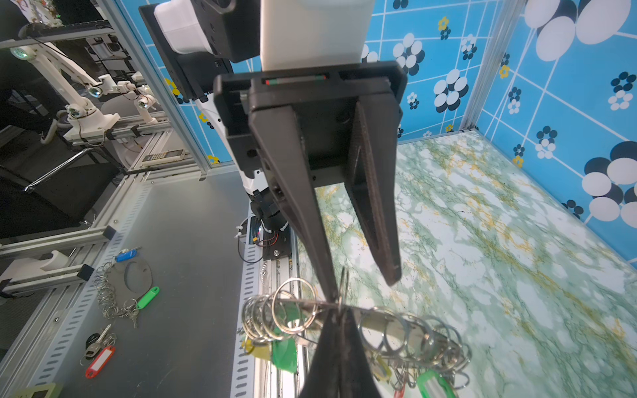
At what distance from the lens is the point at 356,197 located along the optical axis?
145 mm

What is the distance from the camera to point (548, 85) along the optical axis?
0.61m

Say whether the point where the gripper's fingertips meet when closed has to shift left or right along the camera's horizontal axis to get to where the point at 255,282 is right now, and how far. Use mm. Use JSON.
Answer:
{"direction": "left", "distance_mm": 184}

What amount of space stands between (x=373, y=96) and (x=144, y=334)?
0.61 metres

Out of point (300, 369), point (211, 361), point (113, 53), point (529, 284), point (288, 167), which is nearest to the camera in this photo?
point (300, 369)

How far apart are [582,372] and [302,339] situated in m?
0.53

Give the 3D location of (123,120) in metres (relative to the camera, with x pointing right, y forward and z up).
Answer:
(-0.999, 1.039, 0.318)

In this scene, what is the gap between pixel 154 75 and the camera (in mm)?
582

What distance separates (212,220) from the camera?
2.078 feet

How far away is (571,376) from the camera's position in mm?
368

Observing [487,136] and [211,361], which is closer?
[211,361]

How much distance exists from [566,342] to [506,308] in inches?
3.80

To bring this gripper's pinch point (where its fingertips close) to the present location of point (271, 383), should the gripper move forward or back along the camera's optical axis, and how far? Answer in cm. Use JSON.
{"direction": "forward", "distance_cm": 29.4}

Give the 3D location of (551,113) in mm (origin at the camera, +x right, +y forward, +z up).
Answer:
(590, 613, 206)

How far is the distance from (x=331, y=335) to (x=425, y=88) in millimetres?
855

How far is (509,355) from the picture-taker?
0.39 meters

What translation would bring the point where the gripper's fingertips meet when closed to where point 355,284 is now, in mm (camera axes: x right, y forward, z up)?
(43, 397, -139)

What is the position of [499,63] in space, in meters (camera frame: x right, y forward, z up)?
(0.536, 0.737, 0.403)

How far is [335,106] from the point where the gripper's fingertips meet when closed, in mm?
96

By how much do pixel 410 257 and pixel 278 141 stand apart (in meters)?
0.50

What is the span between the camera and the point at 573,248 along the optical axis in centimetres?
51.4

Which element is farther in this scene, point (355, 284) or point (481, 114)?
point (481, 114)

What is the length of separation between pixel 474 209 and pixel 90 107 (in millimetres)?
1533

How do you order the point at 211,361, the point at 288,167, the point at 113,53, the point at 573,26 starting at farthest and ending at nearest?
the point at 113,53, the point at 573,26, the point at 211,361, the point at 288,167

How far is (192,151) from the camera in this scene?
71.9cm

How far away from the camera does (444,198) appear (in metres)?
0.64

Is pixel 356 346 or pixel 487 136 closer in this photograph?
pixel 356 346
